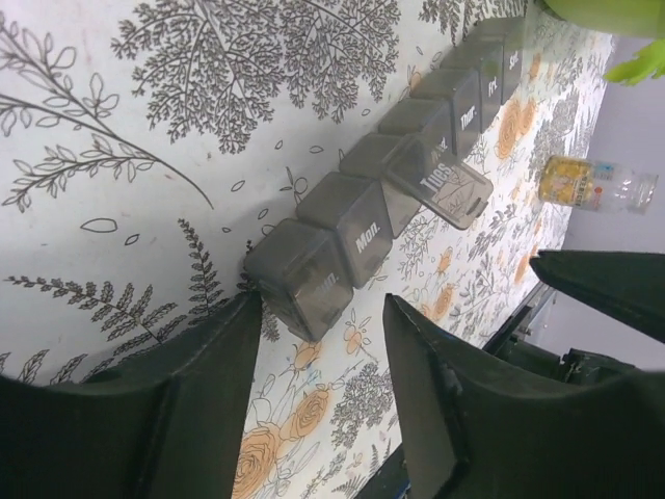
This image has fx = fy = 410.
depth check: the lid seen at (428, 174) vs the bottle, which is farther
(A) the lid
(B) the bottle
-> B
